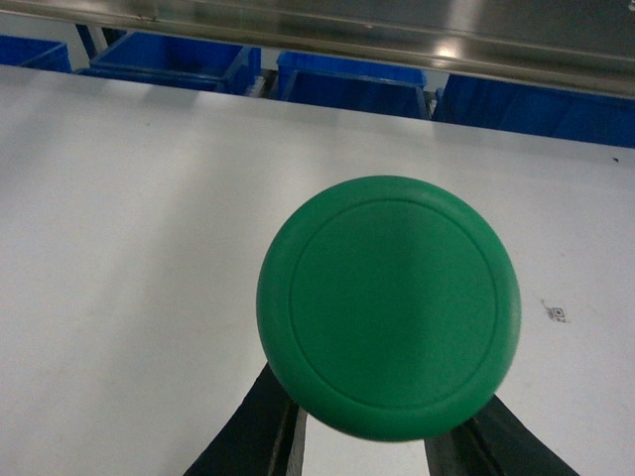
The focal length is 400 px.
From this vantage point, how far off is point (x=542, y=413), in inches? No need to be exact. About 11 inches
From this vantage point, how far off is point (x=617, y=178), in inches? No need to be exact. About 17 inches
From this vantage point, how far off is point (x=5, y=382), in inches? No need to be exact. About 10 inches
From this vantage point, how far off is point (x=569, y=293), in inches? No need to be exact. About 13 inches
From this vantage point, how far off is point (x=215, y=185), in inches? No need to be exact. About 15 inches
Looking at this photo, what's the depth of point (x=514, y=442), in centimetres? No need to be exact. About 6 centimetres
